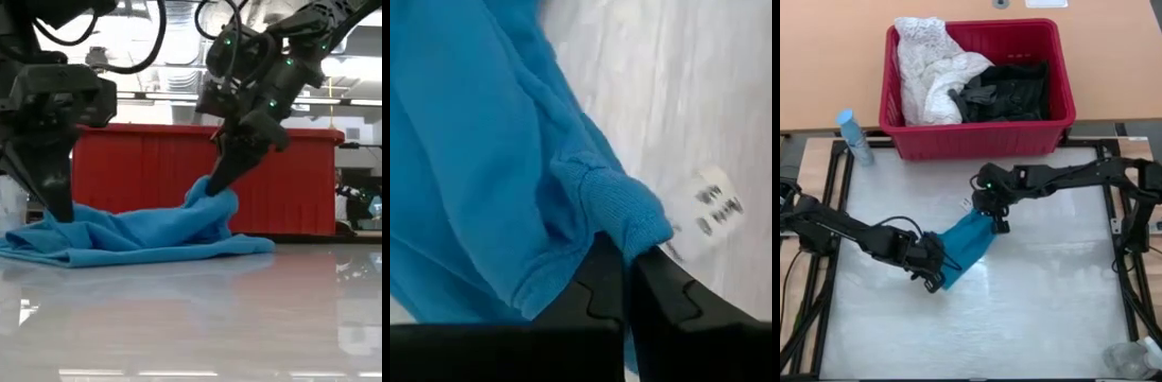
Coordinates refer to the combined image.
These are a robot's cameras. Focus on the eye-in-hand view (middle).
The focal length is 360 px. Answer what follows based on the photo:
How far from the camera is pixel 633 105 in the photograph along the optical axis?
0.199 m

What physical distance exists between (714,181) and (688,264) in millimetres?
48

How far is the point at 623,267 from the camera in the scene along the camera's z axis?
0.082 metres

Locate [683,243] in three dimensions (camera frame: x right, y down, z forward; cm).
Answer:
(5.4, 2.8, 18.6)

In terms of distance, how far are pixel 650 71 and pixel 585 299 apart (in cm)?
16.8

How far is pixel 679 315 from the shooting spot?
2.40 inches

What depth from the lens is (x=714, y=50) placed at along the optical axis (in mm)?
212

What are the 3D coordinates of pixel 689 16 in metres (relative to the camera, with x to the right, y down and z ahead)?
(0.066, -0.106, 0.215)

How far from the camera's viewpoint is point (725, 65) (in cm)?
21.1

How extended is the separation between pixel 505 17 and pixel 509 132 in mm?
74

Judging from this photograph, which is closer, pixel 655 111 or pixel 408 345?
pixel 408 345

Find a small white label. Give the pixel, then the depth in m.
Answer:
(714, 202), 0.192 m

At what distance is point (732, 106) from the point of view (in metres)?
0.205

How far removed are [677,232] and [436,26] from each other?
0.517 feet

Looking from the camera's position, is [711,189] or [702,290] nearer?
[702,290]

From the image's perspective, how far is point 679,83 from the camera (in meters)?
0.205

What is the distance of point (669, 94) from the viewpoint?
203 mm

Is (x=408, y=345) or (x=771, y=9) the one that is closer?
(x=408, y=345)
